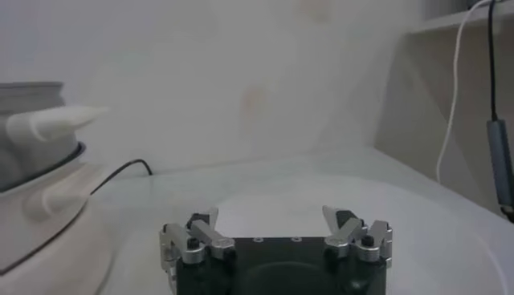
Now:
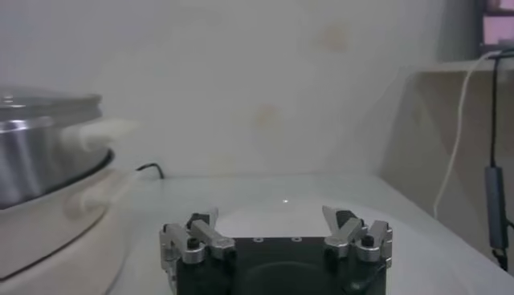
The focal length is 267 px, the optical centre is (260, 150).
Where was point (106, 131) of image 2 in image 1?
[64, 117]
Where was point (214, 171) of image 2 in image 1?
[204, 161]
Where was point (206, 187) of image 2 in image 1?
[198, 177]
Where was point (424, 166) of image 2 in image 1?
[421, 132]
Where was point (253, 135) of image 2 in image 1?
[241, 118]
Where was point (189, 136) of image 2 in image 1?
[173, 126]
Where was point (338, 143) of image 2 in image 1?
[330, 118]
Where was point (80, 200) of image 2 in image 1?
[42, 197]
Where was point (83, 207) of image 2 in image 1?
[46, 205]
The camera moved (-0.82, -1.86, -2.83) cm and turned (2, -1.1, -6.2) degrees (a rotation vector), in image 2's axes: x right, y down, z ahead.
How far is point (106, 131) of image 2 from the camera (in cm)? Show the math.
In image 1: (64, 117)
Lens distortion: small
Without the rotation = (64, 117) rotated by (-2, 1.1, 6.2) degrees = (77, 107)
Parallax in x = 77 - 106 = -29 px
Pixels from centre = 77 - 260 = -183 px
Depth = (focal length * move right - pixels from centre * move ahead) / parallax = (267 * (-0.82) - (-183) * (-2.83)) / (-29) = (-218.94 - 517.89) / (-29) = -736.83 / (-29) = 25.4 cm
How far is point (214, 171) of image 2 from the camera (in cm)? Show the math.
In image 1: (204, 161)
Lens distortion: small
Without the rotation = (204, 161) rotated by (-2, 1.1, 6.2) degrees = (208, 164)
Parallax in y = 164 - 171 = -7 px, too small to triangulate
Depth by eye: about 63.5 cm
